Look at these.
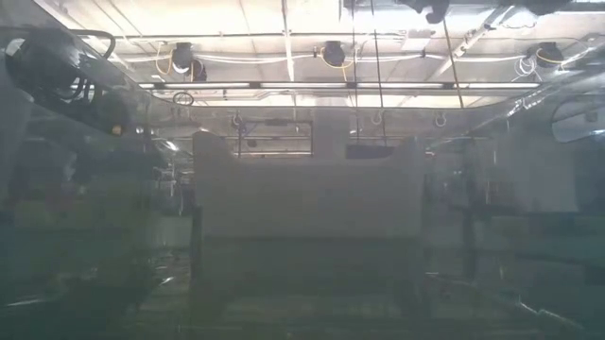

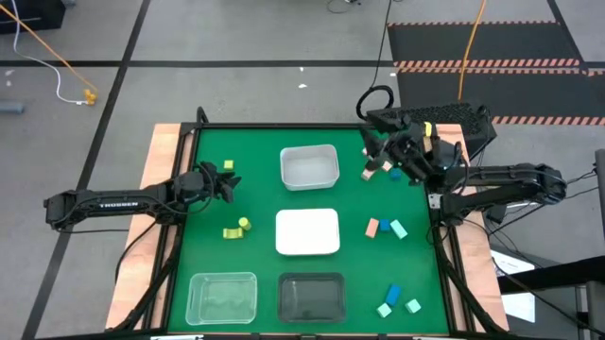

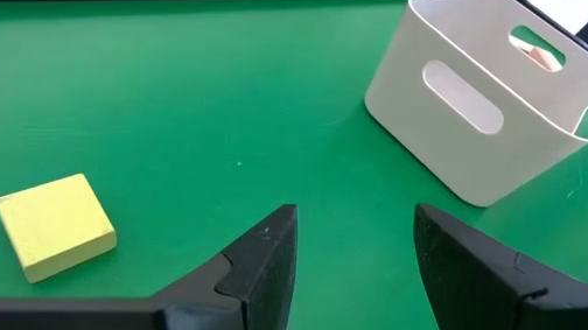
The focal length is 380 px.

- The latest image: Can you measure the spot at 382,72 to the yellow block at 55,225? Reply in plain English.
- ~207 millimetres
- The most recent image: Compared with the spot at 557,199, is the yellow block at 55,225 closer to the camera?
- Yes.
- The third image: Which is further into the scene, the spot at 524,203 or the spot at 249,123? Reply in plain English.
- the spot at 524,203
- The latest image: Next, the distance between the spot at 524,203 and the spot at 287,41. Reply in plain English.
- It comes to 230 millimetres.
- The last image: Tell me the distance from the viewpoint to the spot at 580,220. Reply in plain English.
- Somewhere near 290 millimetres.
